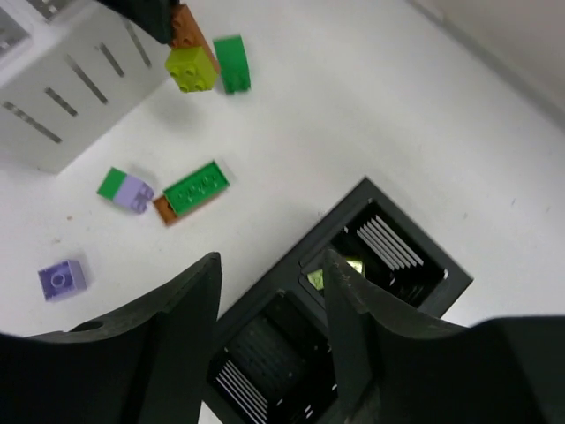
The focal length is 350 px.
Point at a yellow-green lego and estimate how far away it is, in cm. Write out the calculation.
Pixel: (189, 66)
Opposite edges: (173, 79), (208, 59)
Apparent size = √((208 - 173)² + (79 - 59)²) = 40 px
True size ≈ 3.4 cm
Depth = focal length · true size / apparent size = 350 · 3.4 / 40 = 29.8 cm
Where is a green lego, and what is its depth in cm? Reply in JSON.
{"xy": [230, 50], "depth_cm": 37.3}
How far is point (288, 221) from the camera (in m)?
0.380
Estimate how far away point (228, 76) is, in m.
0.383
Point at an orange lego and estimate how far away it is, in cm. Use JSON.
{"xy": [189, 35], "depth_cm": 27.9}
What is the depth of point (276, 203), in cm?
38.4
